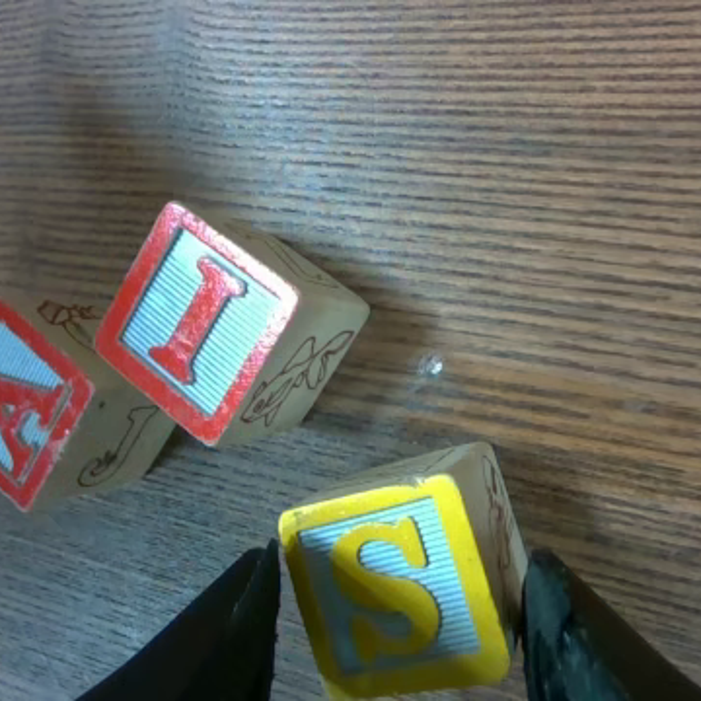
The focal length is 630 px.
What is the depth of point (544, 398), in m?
0.11
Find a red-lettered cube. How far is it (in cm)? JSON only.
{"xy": [232, 324], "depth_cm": 9.9}
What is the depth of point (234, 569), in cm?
8.3
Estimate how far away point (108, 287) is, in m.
0.14
